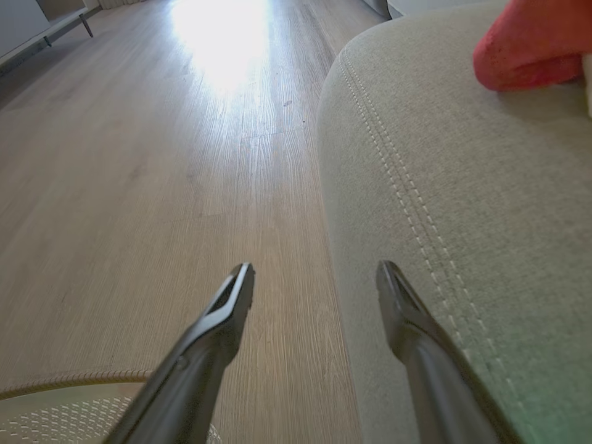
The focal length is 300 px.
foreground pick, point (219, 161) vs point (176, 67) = point (219, 161)
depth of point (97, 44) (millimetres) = 1832
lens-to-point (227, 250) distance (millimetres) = 586
